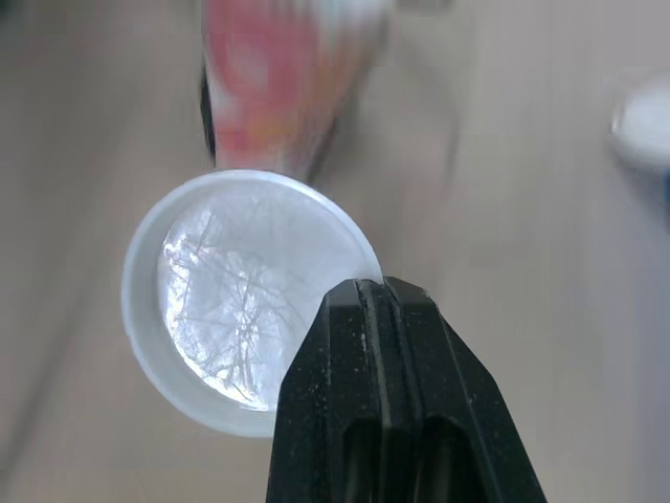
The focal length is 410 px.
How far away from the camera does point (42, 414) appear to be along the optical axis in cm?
19.0

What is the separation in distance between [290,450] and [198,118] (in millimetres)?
232

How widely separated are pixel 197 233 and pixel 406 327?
0.223ft

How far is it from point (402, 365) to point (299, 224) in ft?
0.18

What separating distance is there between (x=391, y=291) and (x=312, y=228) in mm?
36

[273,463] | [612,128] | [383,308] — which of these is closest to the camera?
[273,463]

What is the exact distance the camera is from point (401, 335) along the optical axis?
0.07 metres

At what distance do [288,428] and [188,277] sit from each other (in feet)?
0.22

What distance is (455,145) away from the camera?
12.05 inches

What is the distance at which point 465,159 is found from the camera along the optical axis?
306mm

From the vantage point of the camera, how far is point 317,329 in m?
0.07

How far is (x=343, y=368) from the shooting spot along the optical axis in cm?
6.3

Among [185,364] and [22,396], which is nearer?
[185,364]

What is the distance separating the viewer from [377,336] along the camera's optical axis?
0.224 ft

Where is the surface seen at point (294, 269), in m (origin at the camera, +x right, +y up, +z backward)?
(-0.011, -0.005, -0.110)

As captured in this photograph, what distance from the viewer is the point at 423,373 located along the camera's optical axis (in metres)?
0.06

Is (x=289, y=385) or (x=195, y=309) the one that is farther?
(x=195, y=309)

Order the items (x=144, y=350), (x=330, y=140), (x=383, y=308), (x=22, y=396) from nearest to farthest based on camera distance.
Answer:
(x=383, y=308) → (x=144, y=350) → (x=22, y=396) → (x=330, y=140)

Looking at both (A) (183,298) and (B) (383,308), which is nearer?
(B) (383,308)

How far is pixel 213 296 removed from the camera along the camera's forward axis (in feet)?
0.36

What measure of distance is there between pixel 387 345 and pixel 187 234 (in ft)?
0.23

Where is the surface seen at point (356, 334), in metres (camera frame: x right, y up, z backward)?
(0.003, -0.014, -0.068)

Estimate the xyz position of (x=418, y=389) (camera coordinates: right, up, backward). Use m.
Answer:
(0.012, -0.020, -0.059)
